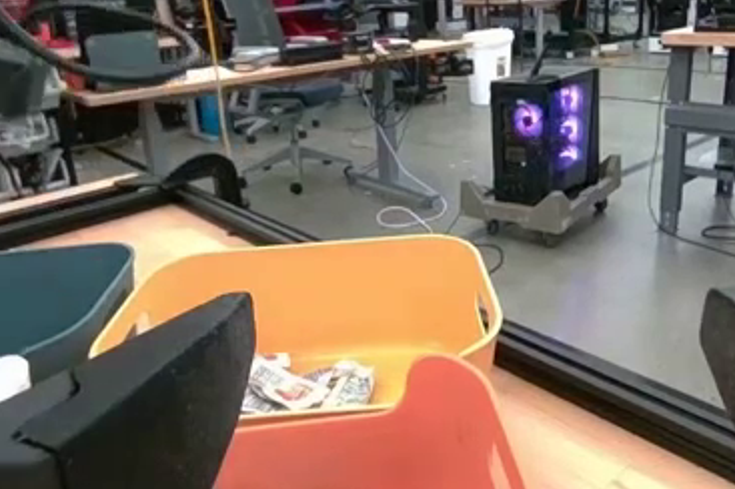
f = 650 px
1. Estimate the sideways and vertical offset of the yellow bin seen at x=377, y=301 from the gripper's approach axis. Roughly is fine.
34 millimeters left; 163 millimeters down.
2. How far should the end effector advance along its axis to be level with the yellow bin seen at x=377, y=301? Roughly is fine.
296 millimeters.
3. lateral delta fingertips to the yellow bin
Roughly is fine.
34 millimeters left.
